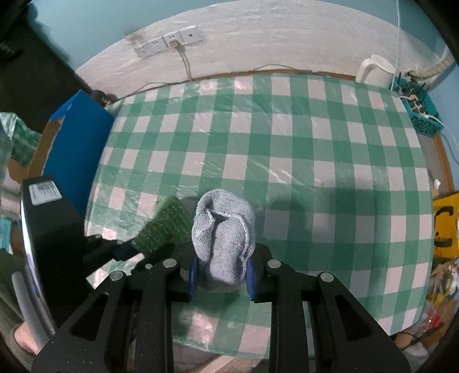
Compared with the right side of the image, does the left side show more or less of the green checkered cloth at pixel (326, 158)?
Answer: less
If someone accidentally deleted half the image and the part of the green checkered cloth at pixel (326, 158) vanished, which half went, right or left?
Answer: right
